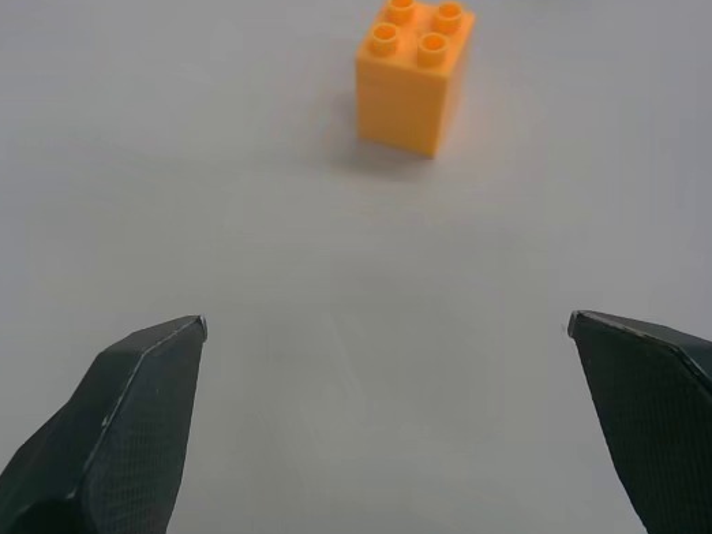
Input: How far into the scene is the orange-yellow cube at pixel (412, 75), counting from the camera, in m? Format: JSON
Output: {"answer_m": 0.17}
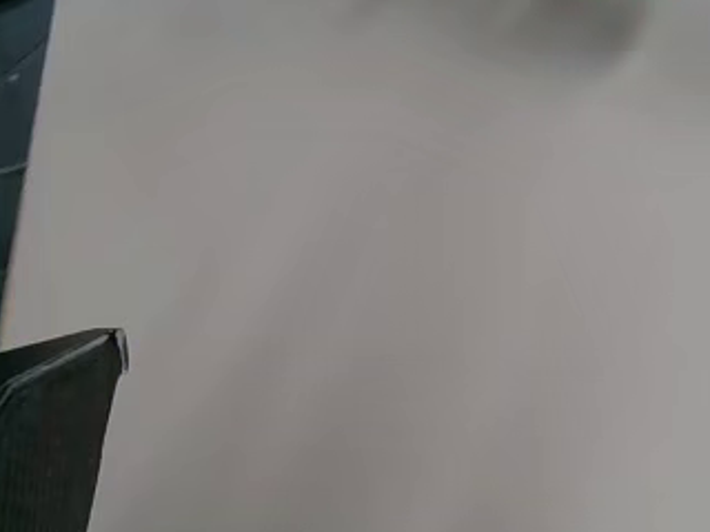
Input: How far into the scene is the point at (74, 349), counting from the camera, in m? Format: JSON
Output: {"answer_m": 0.09}
